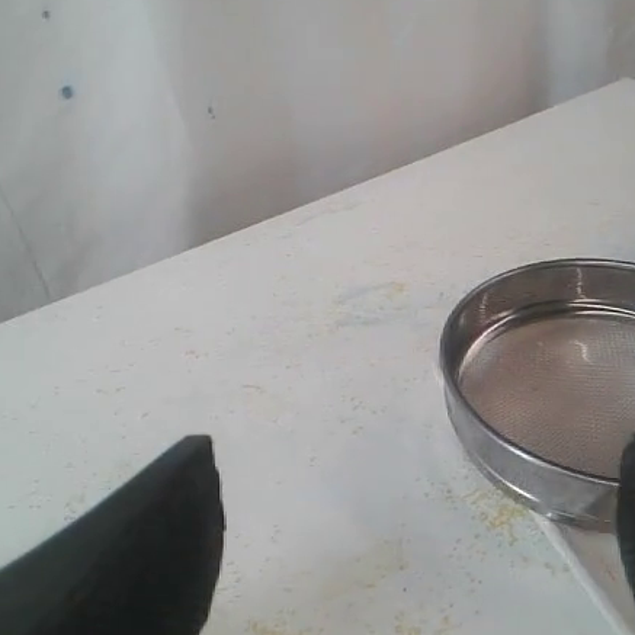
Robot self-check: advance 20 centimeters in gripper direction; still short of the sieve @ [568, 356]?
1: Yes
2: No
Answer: 1: Yes
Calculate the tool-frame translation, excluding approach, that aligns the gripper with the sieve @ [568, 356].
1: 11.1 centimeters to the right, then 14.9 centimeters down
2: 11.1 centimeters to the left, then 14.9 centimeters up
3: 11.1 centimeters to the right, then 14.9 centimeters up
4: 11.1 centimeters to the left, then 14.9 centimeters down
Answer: 1: 11.1 centimeters to the right, then 14.9 centimeters down
